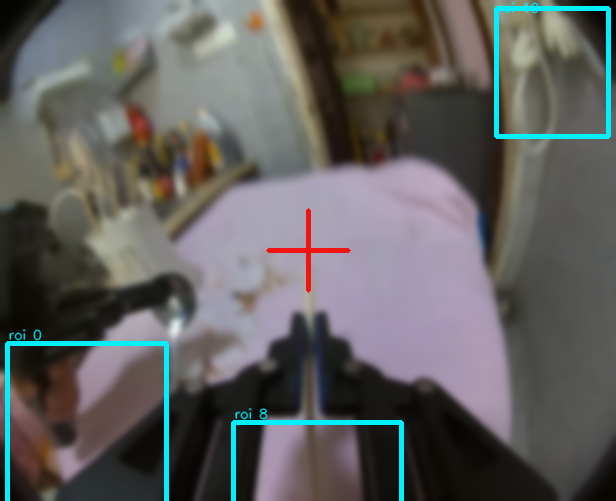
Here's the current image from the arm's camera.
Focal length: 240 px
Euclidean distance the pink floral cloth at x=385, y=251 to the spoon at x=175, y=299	19.9 cm.
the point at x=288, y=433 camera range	11.9 cm.
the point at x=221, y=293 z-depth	24.8 cm.
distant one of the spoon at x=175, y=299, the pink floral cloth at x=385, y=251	The pink floral cloth.
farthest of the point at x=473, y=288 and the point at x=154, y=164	The point at x=154, y=164.
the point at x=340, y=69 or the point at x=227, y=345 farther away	The point at x=340, y=69.
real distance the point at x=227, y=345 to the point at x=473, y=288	21.8 cm.
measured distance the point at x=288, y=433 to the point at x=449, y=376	10.7 cm.
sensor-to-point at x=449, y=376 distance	11.5 cm.
